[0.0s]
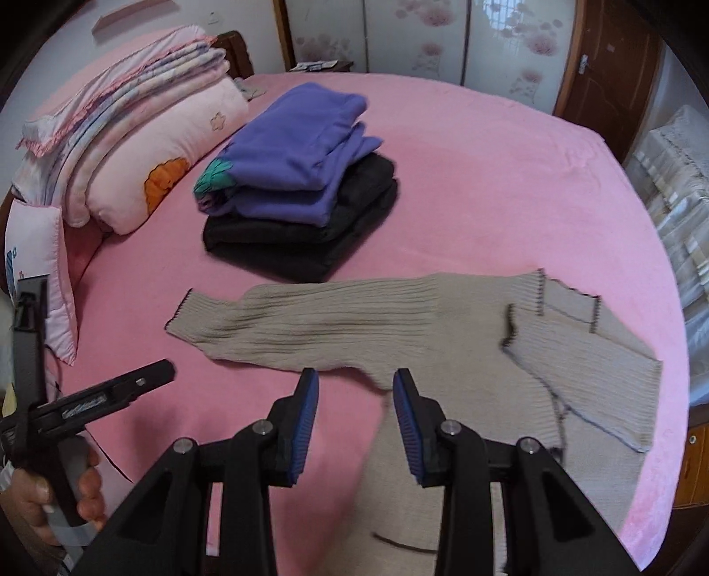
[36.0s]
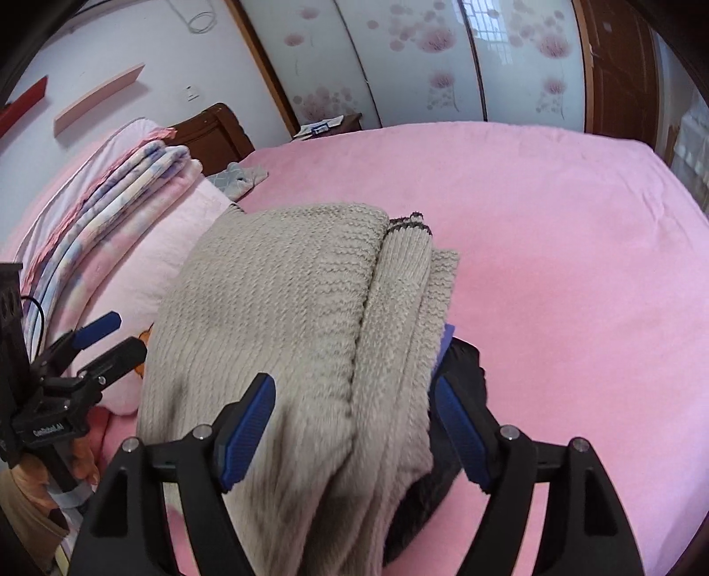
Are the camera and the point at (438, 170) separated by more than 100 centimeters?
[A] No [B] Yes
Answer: [A]
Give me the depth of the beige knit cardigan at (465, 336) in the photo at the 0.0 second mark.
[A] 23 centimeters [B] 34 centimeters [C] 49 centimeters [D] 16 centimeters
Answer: [B]
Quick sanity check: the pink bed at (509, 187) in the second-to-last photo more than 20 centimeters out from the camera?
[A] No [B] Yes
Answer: [B]
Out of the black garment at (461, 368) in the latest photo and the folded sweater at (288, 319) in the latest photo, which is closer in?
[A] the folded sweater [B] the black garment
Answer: [A]
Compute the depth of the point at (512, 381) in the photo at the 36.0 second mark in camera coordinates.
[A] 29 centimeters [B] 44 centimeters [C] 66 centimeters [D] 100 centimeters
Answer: [A]
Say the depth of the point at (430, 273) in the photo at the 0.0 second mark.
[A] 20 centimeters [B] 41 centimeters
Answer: [B]
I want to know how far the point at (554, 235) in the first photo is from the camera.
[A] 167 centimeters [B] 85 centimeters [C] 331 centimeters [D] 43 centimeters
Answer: [D]
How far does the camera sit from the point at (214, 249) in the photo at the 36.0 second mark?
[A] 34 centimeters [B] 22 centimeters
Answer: [B]
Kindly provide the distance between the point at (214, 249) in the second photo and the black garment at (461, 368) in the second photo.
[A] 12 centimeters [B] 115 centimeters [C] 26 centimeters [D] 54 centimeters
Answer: [C]
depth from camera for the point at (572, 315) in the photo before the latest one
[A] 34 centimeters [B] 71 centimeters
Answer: [A]
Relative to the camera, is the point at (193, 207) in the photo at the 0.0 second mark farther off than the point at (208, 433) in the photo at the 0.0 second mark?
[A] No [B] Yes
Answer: [B]
